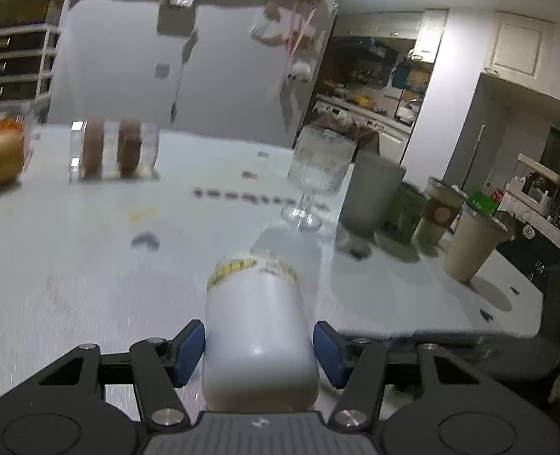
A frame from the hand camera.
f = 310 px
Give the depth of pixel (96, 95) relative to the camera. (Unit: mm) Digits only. 1015
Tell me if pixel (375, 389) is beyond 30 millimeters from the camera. Yes.
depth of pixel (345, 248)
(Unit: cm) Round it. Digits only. 39
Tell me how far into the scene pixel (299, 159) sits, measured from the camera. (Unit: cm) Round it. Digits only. 38
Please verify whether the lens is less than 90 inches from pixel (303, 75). Yes.
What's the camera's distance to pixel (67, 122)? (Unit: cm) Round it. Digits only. 101
